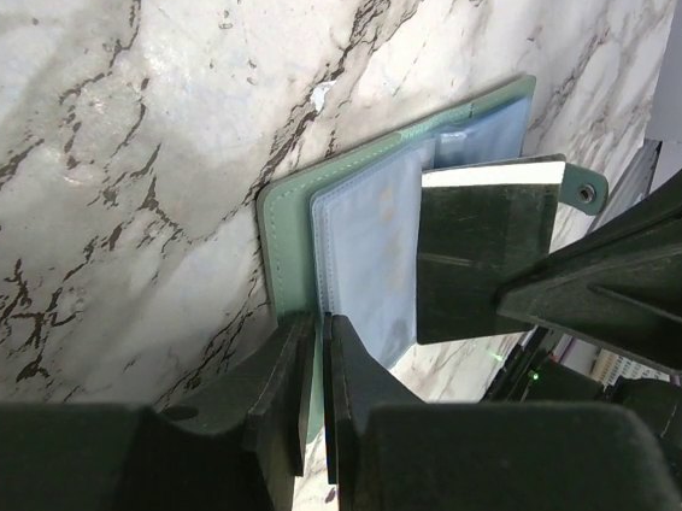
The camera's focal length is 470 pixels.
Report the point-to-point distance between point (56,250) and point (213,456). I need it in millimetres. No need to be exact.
63 millimetres
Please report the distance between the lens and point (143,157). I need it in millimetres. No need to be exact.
97 millimetres
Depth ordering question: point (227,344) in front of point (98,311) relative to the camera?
no
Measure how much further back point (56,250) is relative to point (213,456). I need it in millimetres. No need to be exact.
42 millimetres
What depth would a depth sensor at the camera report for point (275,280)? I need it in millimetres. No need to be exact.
136 millimetres
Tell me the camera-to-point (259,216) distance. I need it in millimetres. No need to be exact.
125 millimetres
